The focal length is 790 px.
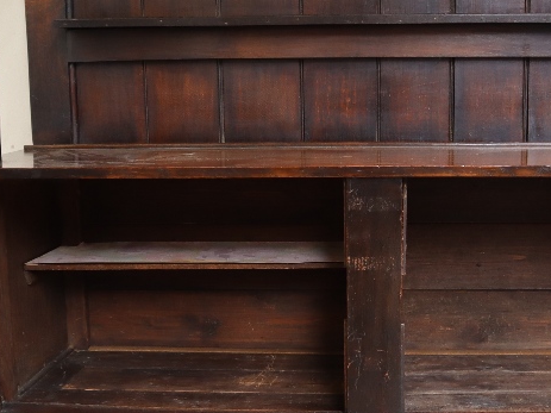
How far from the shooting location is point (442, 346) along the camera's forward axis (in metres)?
2.15

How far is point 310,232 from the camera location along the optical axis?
2.19m

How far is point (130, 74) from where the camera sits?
7.58 ft

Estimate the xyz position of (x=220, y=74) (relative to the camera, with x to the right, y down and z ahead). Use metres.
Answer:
(-0.15, -0.37, 2.27)

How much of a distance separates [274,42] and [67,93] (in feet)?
1.97

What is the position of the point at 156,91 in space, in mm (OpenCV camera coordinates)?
(-327, -322, 2300)

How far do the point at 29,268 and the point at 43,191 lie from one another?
0.28 meters

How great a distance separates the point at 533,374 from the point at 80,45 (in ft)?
5.01

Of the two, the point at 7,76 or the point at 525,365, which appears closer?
the point at 525,365

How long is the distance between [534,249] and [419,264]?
0.32 meters

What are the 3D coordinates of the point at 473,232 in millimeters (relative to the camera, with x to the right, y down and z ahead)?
(546, 72, 2137)

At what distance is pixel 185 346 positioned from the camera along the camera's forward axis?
2.29 metres

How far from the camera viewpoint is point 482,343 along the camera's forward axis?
2135 mm

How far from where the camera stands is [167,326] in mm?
2298

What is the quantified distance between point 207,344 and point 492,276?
0.83 metres

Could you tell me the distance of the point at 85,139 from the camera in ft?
7.70

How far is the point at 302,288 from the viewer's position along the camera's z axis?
7.31 feet

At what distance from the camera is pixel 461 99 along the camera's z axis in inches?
85.1

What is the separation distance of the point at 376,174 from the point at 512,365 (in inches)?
29.2
